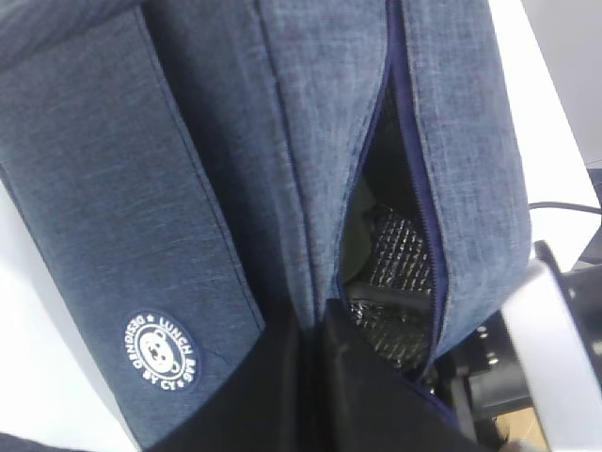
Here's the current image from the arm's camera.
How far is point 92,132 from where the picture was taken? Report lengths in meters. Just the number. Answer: 0.123
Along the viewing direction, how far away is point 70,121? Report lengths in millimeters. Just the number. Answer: 125
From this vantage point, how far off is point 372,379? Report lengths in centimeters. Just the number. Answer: 8.0
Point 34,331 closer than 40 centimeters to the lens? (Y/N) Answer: Y
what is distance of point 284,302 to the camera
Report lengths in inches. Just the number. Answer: 4.5
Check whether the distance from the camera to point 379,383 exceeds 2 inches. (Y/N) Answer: Y
